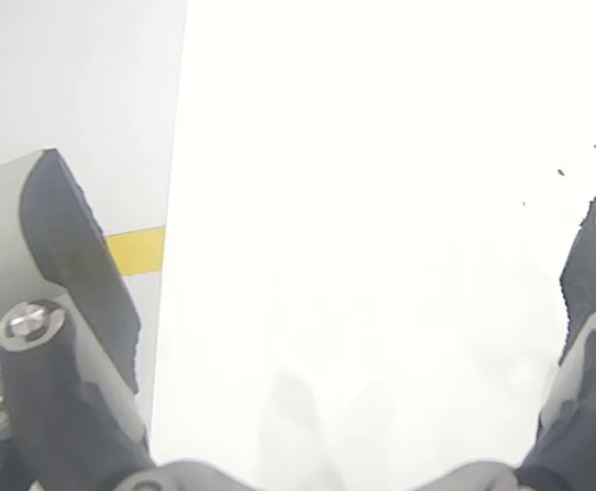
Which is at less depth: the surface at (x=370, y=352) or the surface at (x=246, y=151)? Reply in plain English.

Between the surface at (x=370, y=352) and the surface at (x=246, y=151), the one closer to the camera is the surface at (x=370, y=352).

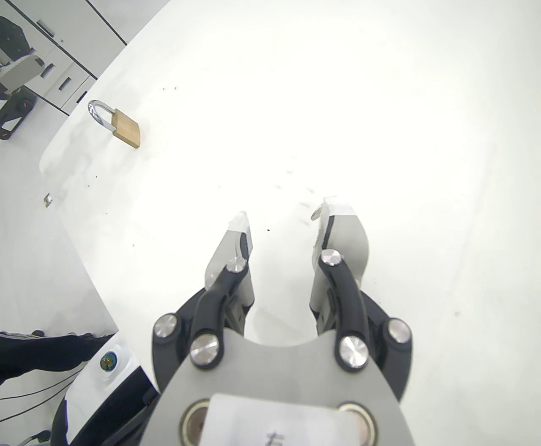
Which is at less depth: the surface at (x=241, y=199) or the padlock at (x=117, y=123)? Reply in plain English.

Between the surface at (x=241, y=199) and the padlock at (x=117, y=123), the one closer to the camera is the surface at (x=241, y=199).

